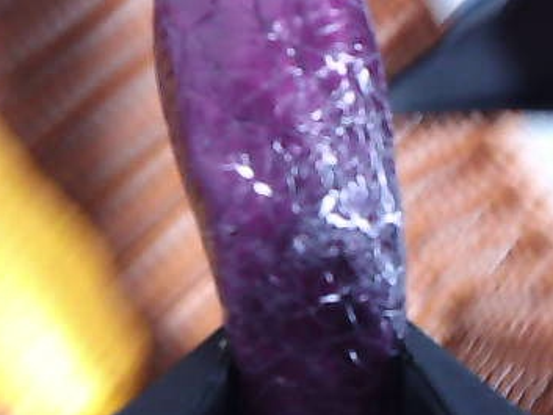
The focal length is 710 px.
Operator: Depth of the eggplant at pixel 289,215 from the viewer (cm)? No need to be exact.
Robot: 11
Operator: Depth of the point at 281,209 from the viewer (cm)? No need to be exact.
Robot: 11
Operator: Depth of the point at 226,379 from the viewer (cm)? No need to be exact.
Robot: 12
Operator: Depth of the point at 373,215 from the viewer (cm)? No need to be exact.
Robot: 11
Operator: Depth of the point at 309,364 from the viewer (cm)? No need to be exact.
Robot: 12
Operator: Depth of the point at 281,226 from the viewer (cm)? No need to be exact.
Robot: 11
